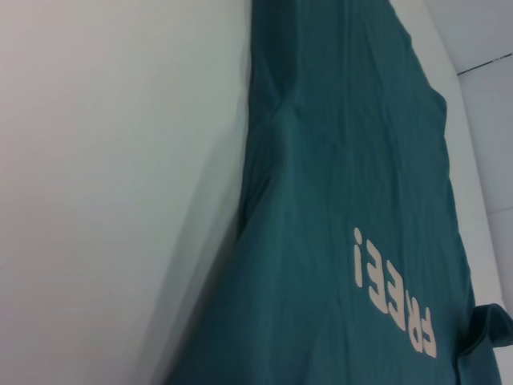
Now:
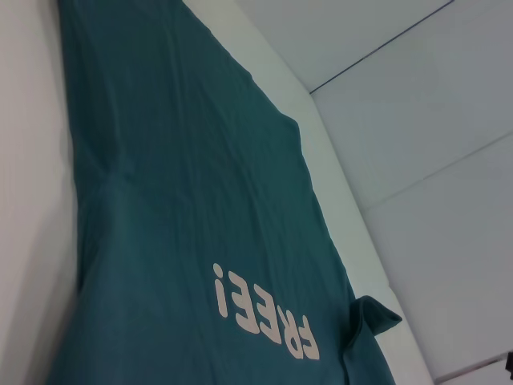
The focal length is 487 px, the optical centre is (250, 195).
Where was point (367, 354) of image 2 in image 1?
[481, 367]
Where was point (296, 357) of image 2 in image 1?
[416, 349]
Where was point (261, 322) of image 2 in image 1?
[390, 303]
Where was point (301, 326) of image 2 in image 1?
[424, 318]
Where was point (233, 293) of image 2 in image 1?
[369, 264]
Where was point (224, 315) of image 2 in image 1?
[359, 285]
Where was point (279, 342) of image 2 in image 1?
[403, 328]
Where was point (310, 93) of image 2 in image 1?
[458, 74]
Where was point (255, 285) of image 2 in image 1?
[388, 261]
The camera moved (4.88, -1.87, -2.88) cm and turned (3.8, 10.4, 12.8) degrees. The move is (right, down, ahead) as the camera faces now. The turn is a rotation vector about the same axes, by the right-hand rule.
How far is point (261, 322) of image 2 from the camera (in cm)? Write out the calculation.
Same point in image 1: (390, 303)
Lens distortion: small
Without the rotation = (390, 303) rotated by (-3.8, -10.4, -12.8) degrees = (323, 309)
Disparity in x = 323 - 261 = 62 px
Pixels from centre = 323 - 250 = 73 px
Depth = (focal length * move right - pixels from centre * move ahead) / disparity = (487 * 4.88 - 73 * (-2.88)) / 62 = (2376.56 - (-210.24)) / 62 = 2586.8 / 62 = 41.7 cm
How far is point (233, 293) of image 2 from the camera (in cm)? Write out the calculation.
Same point in image 1: (369, 264)
Lens distortion: small
Without the rotation = (369, 264) rotated by (-3.8, -10.4, -12.8) degrees = (295, 277)
Disparity in x = 295 - 233 = 62 px
Pixels from centre = 295 - 250 = 45 px
Depth = (focal length * move right - pixels from centre * move ahead) / disparity = (487 * 4.88 - 45 * (-2.88)) / 62 = (2376.56 - (-129.6)) / 62 = 2506.16 / 62 = 40.4 cm
